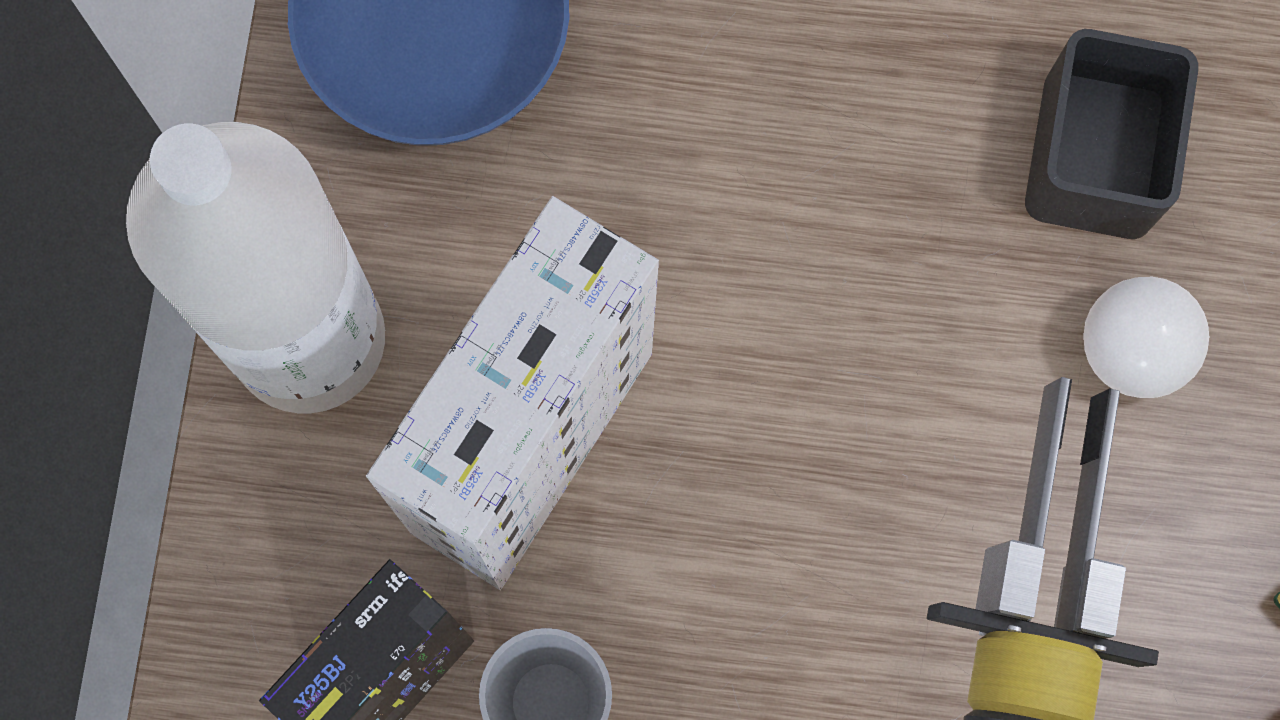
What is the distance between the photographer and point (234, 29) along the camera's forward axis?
1946mm

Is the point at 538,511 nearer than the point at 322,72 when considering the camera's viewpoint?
Yes

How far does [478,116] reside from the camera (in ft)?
3.616

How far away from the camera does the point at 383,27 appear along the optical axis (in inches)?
44.30

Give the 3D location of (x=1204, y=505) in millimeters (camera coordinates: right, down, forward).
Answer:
(313, 81, 1072)

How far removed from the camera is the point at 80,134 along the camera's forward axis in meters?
1.603

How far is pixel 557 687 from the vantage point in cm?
104.2

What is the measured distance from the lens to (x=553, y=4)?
1.104 meters

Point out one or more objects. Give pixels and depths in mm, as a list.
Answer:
- box (372, 656): 881 mm
- ball (1146, 337): 1026 mm

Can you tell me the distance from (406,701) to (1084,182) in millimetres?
481

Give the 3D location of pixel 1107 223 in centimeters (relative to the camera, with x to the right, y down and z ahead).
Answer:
(26.3, -7.7, 108.7)

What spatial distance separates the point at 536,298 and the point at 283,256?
0.390ft

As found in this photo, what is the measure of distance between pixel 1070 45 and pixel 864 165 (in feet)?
0.437

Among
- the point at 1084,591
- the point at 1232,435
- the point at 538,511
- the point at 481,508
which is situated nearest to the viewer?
the point at 1084,591

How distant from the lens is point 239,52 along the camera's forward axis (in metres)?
1.941

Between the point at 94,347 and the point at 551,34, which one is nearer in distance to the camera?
the point at 551,34

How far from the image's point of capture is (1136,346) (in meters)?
1.028

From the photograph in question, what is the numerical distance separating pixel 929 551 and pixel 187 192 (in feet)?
1.566
